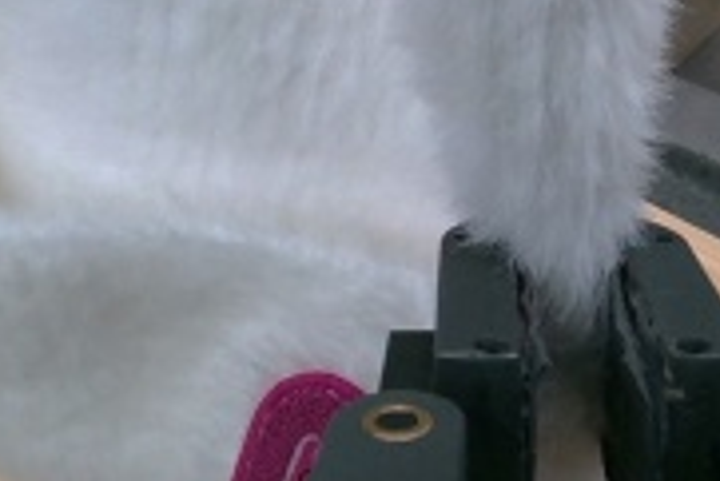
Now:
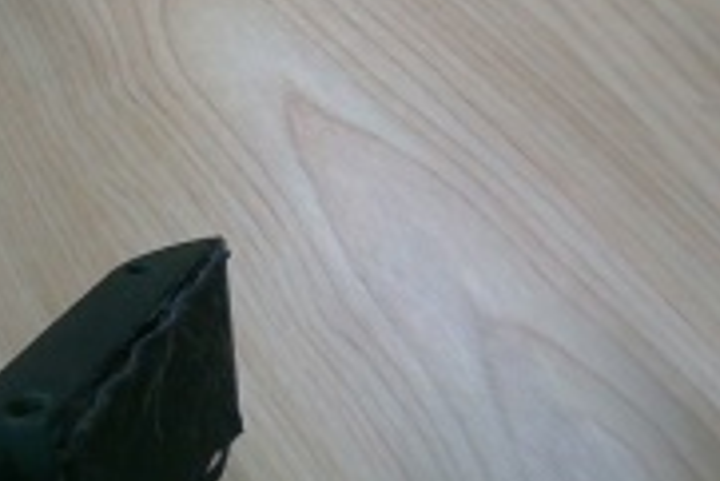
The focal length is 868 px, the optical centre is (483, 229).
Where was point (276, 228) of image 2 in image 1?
out of view
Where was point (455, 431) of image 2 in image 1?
out of view
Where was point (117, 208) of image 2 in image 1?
out of view
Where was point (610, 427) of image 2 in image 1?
out of view
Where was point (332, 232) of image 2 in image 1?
out of view
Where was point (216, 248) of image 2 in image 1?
on the gripper
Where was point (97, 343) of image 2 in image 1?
on the gripper
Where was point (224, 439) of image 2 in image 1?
on the gripper
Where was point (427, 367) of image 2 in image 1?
out of view
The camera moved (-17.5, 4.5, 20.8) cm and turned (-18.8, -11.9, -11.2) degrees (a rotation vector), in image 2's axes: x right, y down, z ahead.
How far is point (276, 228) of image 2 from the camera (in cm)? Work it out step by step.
Same point in image 1: out of view, so can't triangulate
Estimated depth: about 14.9 cm
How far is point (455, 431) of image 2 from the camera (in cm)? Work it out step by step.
Same point in image 1: out of view, so can't triangulate
Estimated depth: about 13.4 cm
